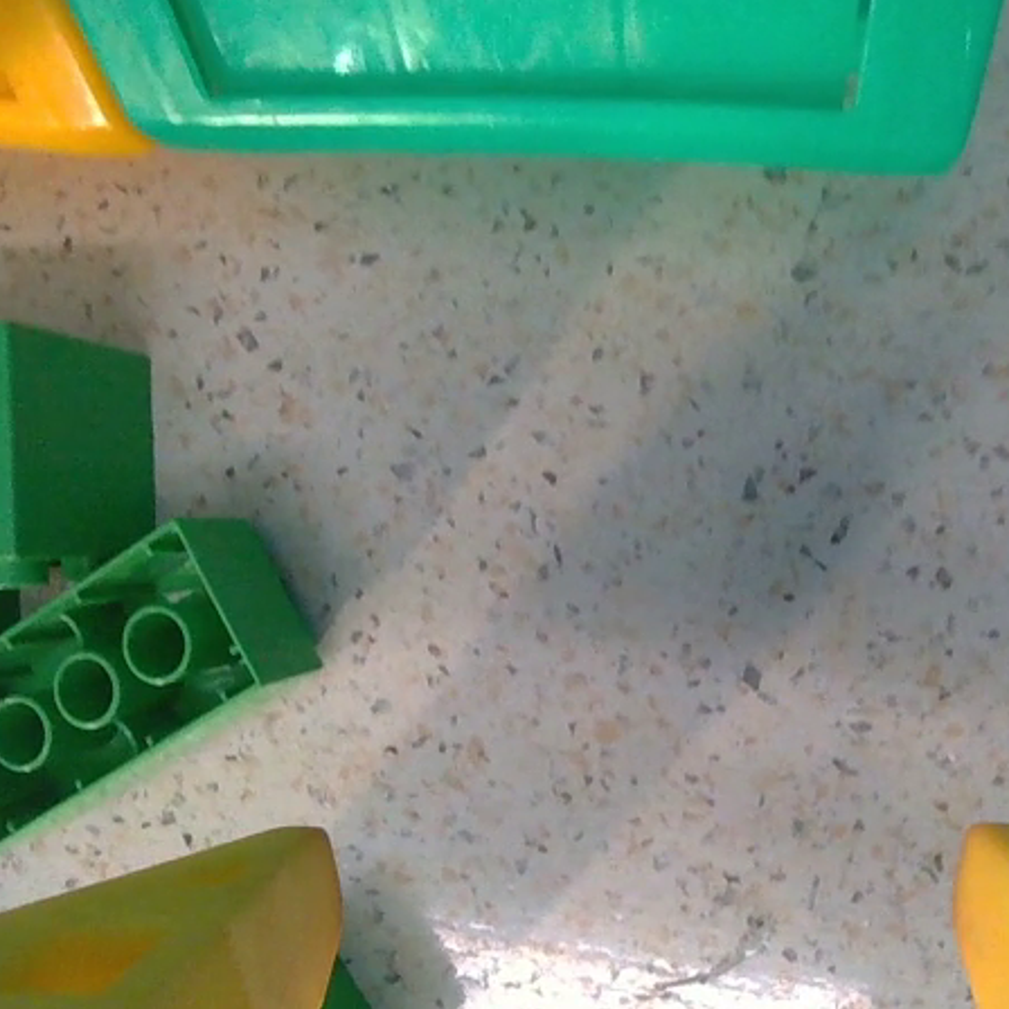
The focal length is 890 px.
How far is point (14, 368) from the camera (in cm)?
14.0
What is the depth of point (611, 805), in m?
0.15
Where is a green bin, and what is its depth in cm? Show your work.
Location: (516, 41)
Endpoints: (109, 85), (980, 85)
Span in the image = 980 - 109 = 871 px
Actual span ≈ 11.9 cm
Depth = focal length * actual span / span in the image = 890 * 11.9 / 871 = 12.2 cm
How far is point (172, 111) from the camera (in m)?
0.13
